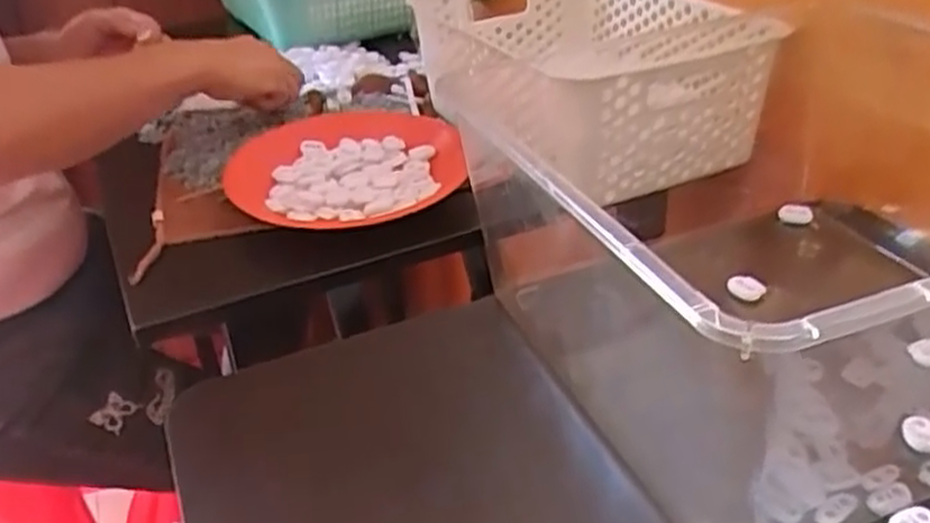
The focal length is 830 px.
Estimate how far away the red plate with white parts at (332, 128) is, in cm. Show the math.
Edges: (221, 184), (465, 158)
Real size ≈ 20.3 cm
Size in the image = √((465 − 221)² + (184 − 158)²) = 245 px
Depth = focal length × real size ÷ size in the image = 830 × 20.3 ÷ 245 = 68.8 cm
